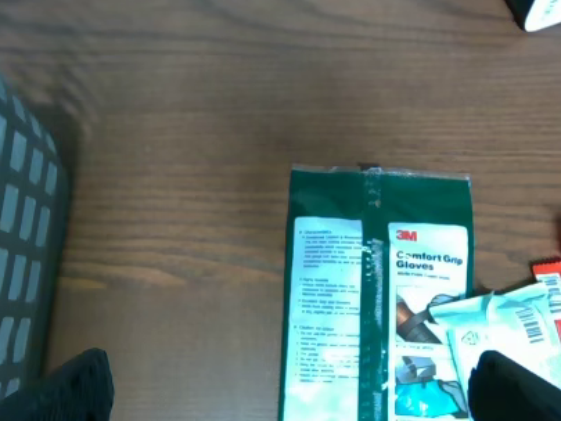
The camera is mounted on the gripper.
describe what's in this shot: A wrist-camera view of a brown wood-grain surface with a green 3M Comfort Grip Gloves packet, a smaller white and teal packet overlapping it, part of a grey slotted basket at the left, and black gripper tips at the bottom corners.
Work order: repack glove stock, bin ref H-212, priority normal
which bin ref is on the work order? Bin H-212
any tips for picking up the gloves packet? Move the smaller packet off it first, then pinch the flat packet gently by a free edge so the plastic doesn't tear.
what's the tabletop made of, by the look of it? It looks like wood, with a dark brown grain running across it.
Report the depth value at pixel (164, 385). I need it in centimetres. Reply in plain English. 31.8 cm or so.
